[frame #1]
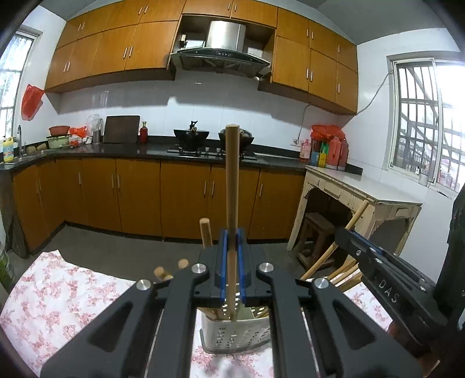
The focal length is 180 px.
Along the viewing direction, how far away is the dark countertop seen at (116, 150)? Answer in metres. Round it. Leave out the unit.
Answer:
1.2
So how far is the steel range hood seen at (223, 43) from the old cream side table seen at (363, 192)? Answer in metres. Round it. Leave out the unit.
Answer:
1.6
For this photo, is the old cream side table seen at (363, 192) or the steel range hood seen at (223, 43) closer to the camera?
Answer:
old cream side table
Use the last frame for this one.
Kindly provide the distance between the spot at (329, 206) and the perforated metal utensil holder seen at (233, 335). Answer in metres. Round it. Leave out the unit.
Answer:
1.6
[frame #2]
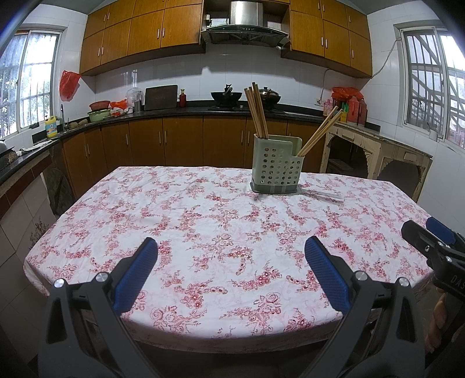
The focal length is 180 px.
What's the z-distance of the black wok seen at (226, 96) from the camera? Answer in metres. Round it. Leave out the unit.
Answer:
1.5
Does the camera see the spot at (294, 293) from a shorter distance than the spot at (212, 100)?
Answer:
yes
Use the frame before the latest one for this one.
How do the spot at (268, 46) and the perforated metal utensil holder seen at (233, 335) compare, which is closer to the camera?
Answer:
perforated metal utensil holder seen at (233, 335)
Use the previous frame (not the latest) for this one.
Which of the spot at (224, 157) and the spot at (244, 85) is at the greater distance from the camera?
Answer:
spot at (244, 85)
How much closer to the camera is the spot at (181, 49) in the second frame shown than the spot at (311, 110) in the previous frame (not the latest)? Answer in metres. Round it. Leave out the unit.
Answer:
0.4
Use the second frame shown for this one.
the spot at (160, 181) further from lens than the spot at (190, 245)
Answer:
yes
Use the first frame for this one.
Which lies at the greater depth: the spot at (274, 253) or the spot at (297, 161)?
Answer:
spot at (297, 161)
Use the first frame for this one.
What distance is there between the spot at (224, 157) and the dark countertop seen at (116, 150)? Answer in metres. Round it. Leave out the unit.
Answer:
0.9
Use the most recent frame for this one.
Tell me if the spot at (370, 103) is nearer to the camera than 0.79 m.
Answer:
no
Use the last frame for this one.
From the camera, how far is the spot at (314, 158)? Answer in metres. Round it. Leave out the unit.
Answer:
1.6
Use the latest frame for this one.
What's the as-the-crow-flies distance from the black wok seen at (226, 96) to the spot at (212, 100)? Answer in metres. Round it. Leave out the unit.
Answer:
0.4
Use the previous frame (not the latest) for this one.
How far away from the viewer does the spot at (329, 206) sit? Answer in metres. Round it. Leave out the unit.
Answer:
1.5
